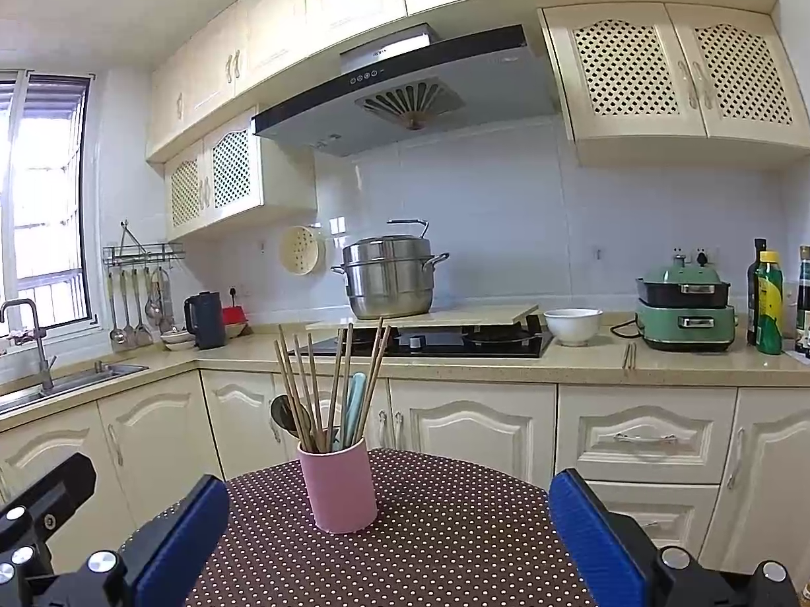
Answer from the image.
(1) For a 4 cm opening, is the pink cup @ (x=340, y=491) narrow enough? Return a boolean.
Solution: False
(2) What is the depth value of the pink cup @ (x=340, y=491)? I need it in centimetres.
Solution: Roughly 44.5 cm
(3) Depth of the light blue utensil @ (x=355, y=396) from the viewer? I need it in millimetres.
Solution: Roughly 500 mm
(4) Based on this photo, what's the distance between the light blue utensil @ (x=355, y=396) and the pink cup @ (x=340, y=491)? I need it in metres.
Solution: Roughly 0.119 m
